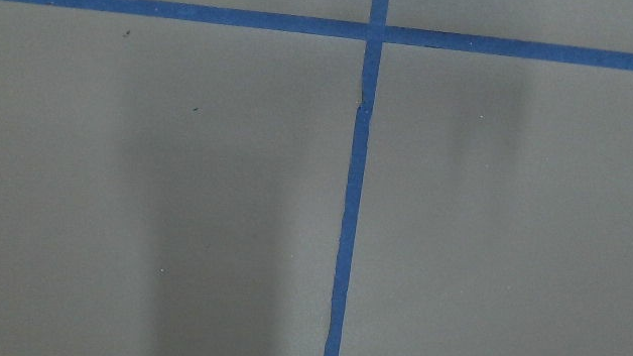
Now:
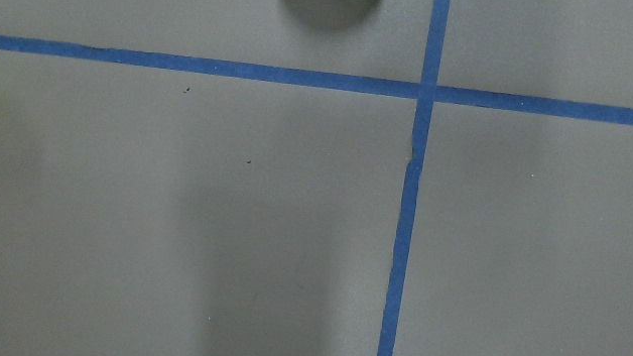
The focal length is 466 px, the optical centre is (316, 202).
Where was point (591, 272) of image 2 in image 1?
[537, 211]
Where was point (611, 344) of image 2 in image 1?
[555, 280]
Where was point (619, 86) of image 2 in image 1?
[566, 24]
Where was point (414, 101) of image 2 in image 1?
[363, 42]
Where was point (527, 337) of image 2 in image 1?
[476, 276]
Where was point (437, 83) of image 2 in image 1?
[386, 23]
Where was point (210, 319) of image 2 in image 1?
[163, 271]
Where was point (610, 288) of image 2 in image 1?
[555, 227]
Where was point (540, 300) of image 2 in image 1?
[488, 240]
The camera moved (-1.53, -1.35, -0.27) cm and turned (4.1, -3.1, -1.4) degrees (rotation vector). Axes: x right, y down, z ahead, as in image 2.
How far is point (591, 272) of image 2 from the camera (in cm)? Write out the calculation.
Match in image 1: (537, 211)
Lens distortion: small
With the camera's turn undone = (537, 211) rotated by (-4.1, 3.1, 1.4) degrees = (569, 251)
Shift in x = 569 - 591 = -22 px
Pixels from centre = 569 - 316 = 253 px
Depth = (focal length · move right - pixels from centre · move ahead) / shift = (466 · (-1.53) - 253 · (-0.27)) / (-22) = (-712.98 - (-68.31)) / (-22) = -644.67 / (-22) = 29.3 cm
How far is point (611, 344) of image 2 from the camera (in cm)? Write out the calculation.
Match in image 1: (555, 280)
Lens distortion: small
With the camera's turn undone = (555, 280) rotated by (-4.1, 3.1, 1.4) degrees = (589, 324)
Shift in x = 589 - 611 = -22 px
Pixels from centre = 589 - 316 = 273 px
Depth = (focal length · move right - pixels from centre · move ahead) / shift = (466 · (-1.53) - 273 · (-0.27)) / (-22) = (-712.98 - (-73.71)) / (-22) = -639.27 / (-22) = 29.1 cm
